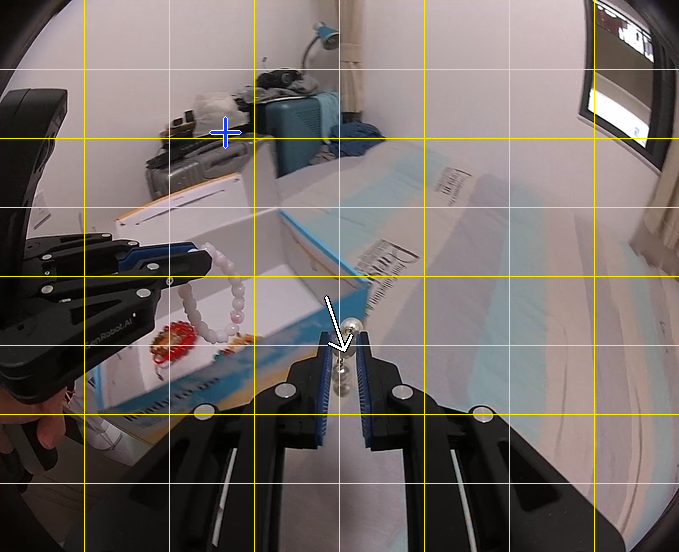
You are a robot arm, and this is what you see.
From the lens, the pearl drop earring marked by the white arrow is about 0.120 m away.
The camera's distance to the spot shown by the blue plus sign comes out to 0.729 m.
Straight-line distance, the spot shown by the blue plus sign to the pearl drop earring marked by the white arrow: 0.911 m.
